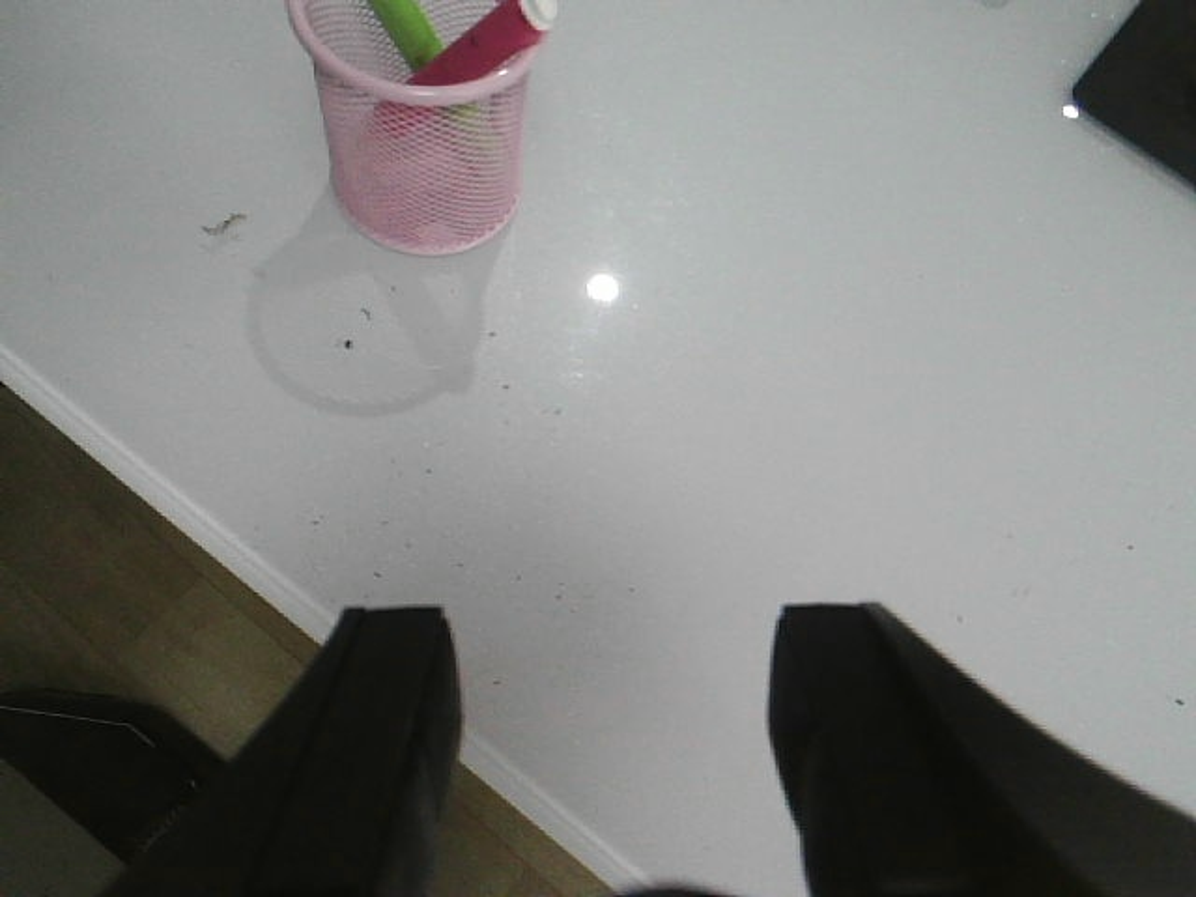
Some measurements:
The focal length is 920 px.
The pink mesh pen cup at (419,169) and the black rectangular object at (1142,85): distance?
39.6 cm

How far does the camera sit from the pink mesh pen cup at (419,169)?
34.1 cm

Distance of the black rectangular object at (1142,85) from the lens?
49.2 cm

